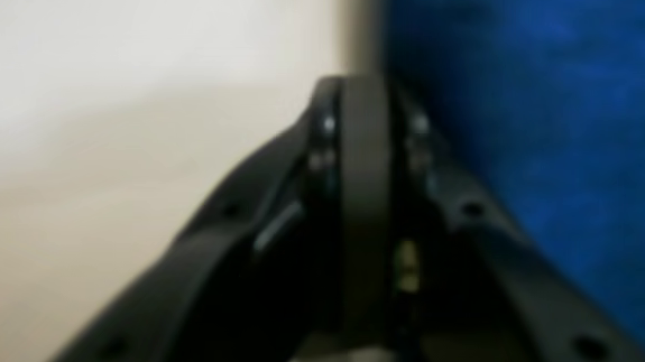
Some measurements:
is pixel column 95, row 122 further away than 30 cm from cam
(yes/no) No.
